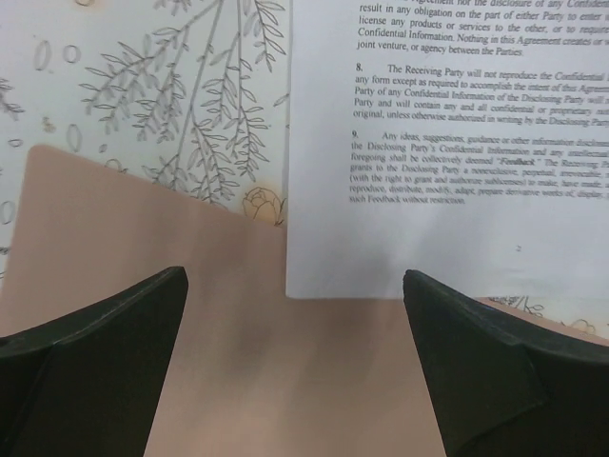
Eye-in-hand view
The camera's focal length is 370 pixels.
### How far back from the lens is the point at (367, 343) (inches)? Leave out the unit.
7.1

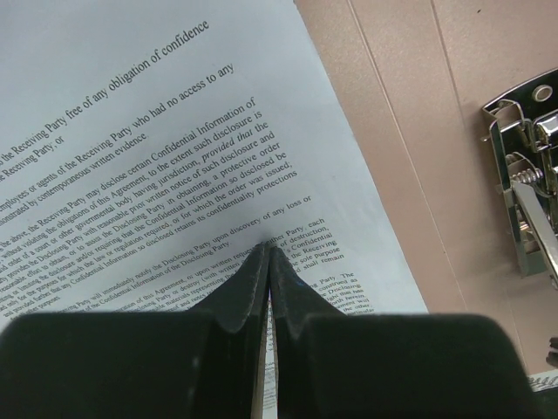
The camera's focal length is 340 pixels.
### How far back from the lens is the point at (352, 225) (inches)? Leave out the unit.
5.7

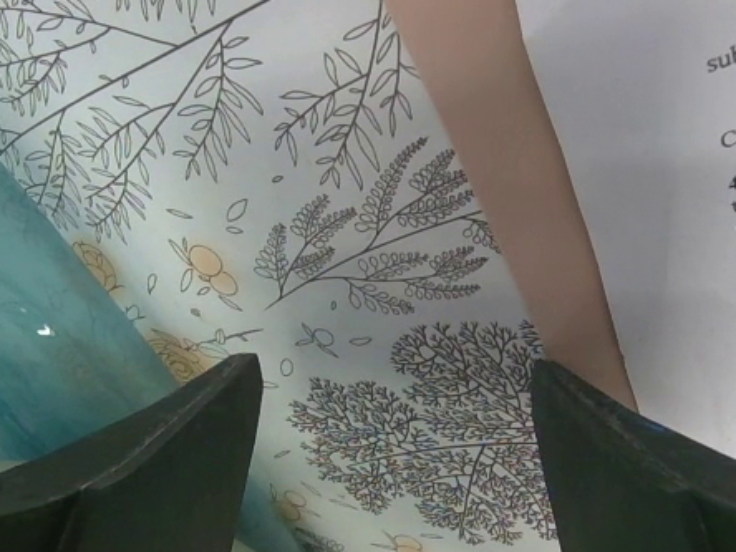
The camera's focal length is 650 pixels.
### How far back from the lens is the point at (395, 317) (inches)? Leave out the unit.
6.2

